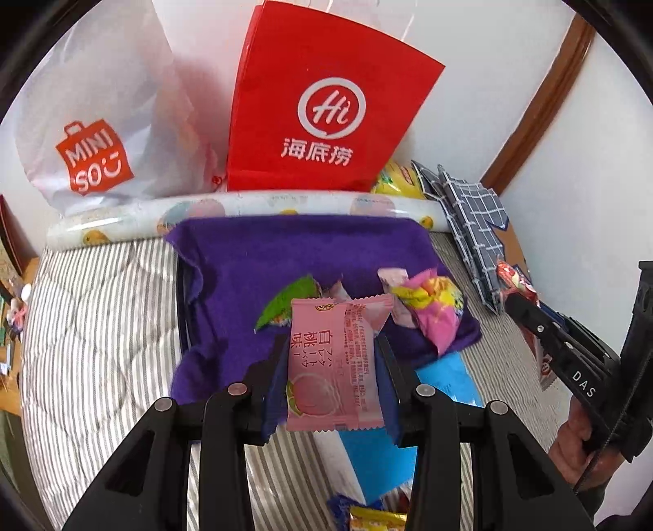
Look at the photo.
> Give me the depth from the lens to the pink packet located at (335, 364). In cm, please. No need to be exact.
Approximately 10 centimeters.
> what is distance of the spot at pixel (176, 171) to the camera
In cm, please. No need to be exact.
Approximately 23 centimeters.
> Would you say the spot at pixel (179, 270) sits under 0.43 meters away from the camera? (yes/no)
Yes.
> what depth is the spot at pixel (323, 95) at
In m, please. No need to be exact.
Approximately 0.23 meters.
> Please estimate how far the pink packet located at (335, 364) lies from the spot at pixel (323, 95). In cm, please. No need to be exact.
Approximately 28 centimeters.
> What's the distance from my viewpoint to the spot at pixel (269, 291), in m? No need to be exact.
Approximately 0.26 meters.
